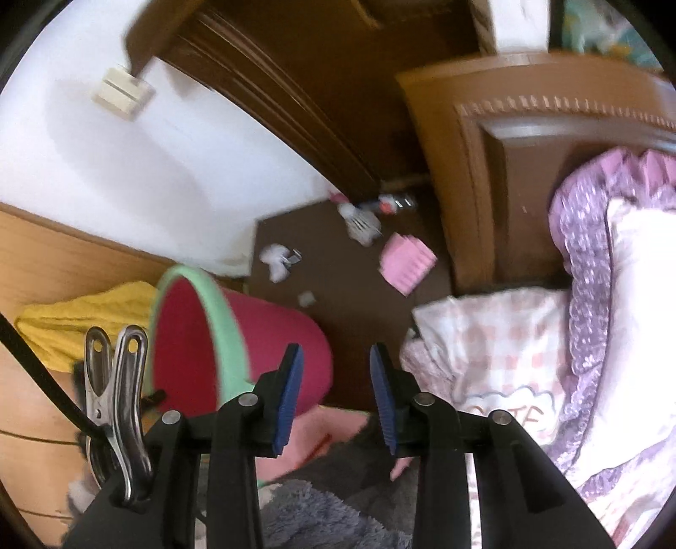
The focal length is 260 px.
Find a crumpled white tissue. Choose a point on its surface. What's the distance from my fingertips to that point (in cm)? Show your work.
Where the fingertips would meet: at (341, 354), depth: about 12.9 cm
Crumpled white tissue: at (275, 257), depth: about 53.9 cm
Ahead = object depth - fingertip depth = 53.9 - 12.9 = 41.0 cm
Right of the fingertips: about -13.7 cm
Down from the fingertips: about -9.1 cm
Total distance = sqrt(ahead^2 + right^2 + down^2) = sqrt(41.0^2 + (-13.7)^2 + (-9.1)^2) = 44.2 cm
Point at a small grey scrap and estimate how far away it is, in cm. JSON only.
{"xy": [306, 299], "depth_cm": 50.9}
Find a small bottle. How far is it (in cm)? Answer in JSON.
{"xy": [390, 202], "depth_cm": 42.6}
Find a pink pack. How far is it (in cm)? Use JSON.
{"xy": [405, 262], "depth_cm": 39.1}
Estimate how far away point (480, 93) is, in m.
0.140
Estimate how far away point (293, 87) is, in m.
0.223
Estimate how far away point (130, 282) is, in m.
0.794
